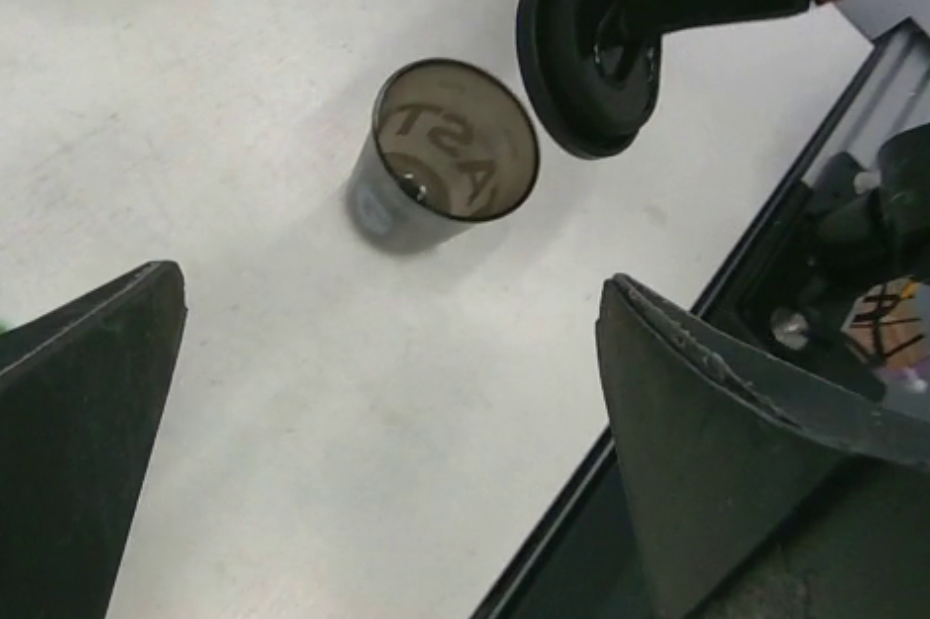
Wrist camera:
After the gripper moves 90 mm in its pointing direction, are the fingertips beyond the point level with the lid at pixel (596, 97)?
Nope

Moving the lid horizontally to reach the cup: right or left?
Left

